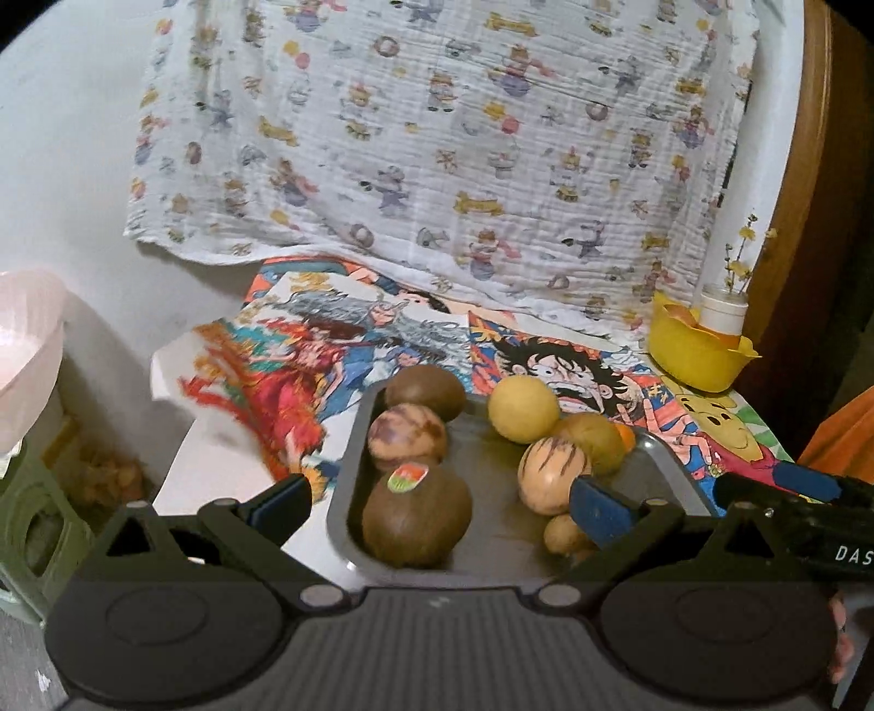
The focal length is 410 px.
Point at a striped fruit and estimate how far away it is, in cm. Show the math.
Pixel: (407, 436)
Edges: (367, 438), (446, 431)
Apparent size = sqrt((446 - 367)^2 + (438 - 431)^2) = 79 px
Actual size: about 5.1 cm
Depth = focal length * actual size / apparent size = 410 * 5.1 / 79 = 26.5 cm
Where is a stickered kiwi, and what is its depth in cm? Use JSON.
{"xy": [417, 517], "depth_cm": 19.2}
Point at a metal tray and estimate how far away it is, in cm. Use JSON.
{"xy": [356, 439], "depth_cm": 27.3}
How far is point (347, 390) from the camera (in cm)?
34.0
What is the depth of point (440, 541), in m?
0.193
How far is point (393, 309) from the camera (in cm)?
51.1
